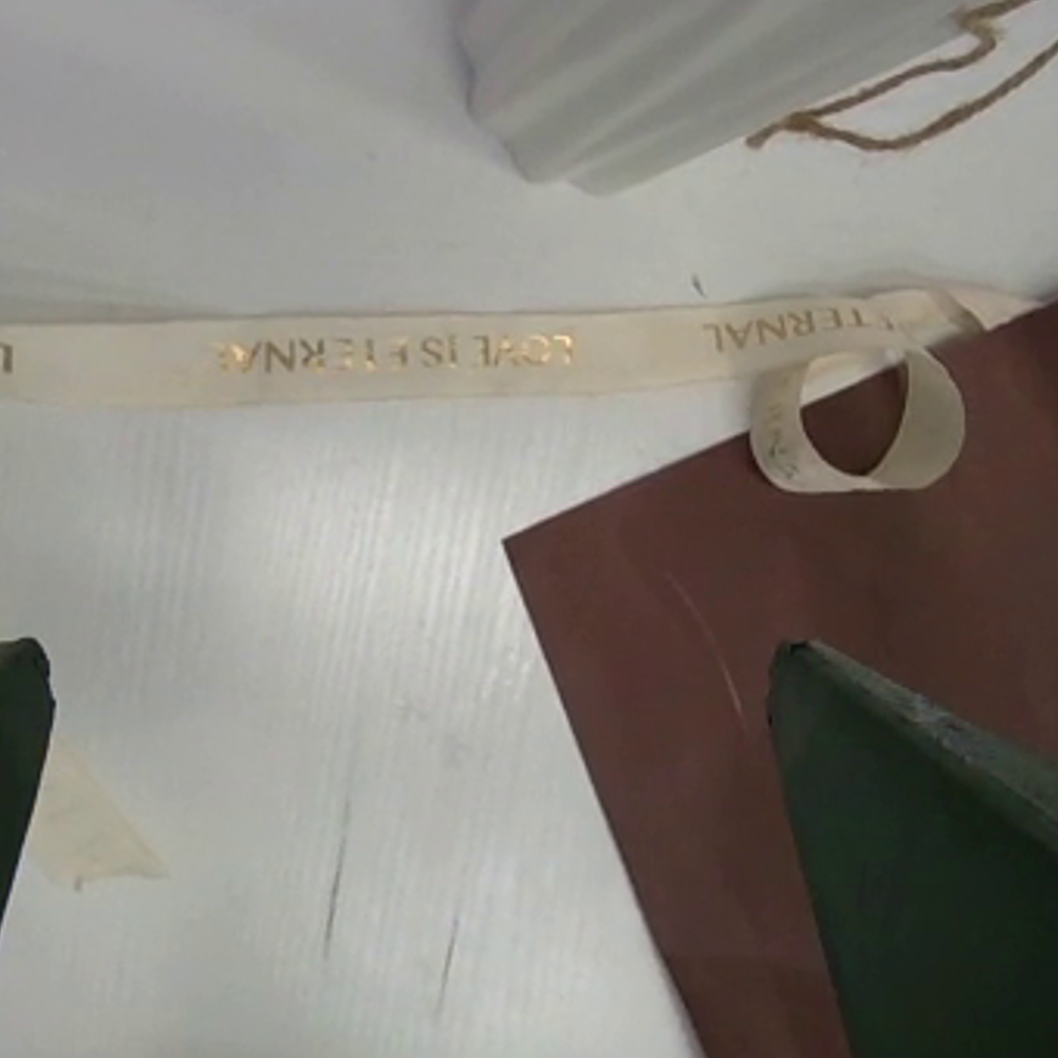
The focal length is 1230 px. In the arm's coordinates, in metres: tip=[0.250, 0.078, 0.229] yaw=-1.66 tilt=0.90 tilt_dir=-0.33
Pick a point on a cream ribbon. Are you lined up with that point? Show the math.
Cream ribbon: pixel (412, 350)
Going straight down, the gripper lands at: (200, 572)
Offset right in the picture ≈ 0.064 m
Offset up in the picture ≈ 0.066 m
Picture right, in the arm's axes = (cos(yaw), sin(yaw)) = (cos(-1.66), sin(-1.66)) = (-0.089, -0.996)
Picture up, in the arm's axes = (-sin(yaw), cos(yaw)) = (0.996, -0.089)
Move = offset right × picture right + offset up × picture up = 0.064 × (-0.089, -0.996) + 0.066 × (0.996, -0.089) = (0.060, -0.070) m
New position = tip + move = (0.250, 0.078) + (0.060, -0.070) = (0.310, 0.008) m
Length of the move = √(0.060² + (-0.070)²) = 0.092 m
Lined up (within 0.02 m)? 0.092 ≥ 0.02, so no
